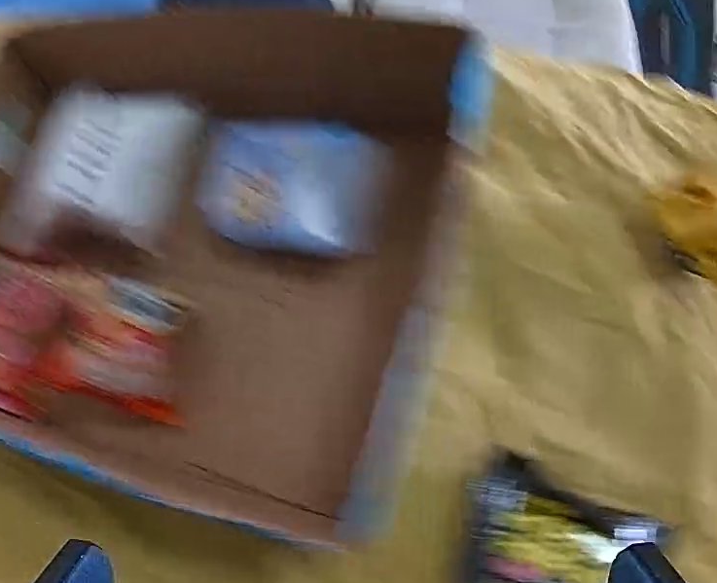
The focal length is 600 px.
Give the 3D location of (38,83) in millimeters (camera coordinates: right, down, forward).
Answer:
(-242, -167, 400)

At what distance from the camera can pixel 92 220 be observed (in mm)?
352

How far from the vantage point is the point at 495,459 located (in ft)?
1.054

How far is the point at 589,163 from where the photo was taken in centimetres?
37.9

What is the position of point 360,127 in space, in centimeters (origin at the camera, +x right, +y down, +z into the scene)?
(0.1, -11.1, 39.9)

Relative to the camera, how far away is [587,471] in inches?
12.41

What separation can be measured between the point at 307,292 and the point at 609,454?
7.95 inches

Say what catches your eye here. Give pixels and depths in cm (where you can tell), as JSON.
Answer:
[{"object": "black packet", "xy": [547, 550], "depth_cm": 28.5}, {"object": "box", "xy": [412, 337]}]

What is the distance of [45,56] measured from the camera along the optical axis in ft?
1.232

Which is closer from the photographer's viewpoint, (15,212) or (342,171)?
(342,171)

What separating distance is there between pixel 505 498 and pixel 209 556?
0.171m

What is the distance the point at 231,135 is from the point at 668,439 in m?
0.321

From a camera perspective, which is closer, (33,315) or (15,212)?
(33,315)

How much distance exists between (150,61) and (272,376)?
8.93 inches

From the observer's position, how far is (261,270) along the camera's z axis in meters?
0.374

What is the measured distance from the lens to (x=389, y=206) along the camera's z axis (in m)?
0.377

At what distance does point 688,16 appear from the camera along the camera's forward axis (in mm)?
1185
